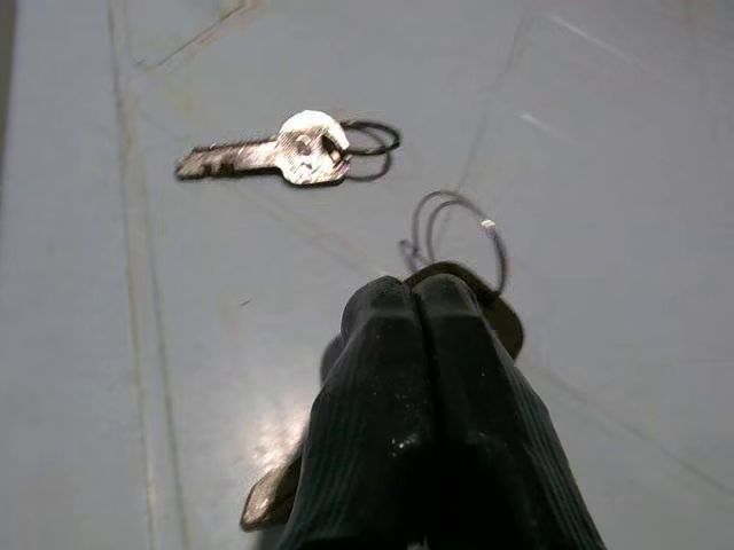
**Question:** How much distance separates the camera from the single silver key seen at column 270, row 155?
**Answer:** 13.8 centimeters

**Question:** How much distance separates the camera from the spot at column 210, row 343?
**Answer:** 11.0 centimeters

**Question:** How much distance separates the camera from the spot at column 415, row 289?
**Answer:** 9.7 centimeters

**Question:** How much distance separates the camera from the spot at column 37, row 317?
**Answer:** 10.3 centimeters

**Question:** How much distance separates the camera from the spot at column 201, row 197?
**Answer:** 12.9 centimeters

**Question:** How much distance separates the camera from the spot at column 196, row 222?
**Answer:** 12.4 centimeters

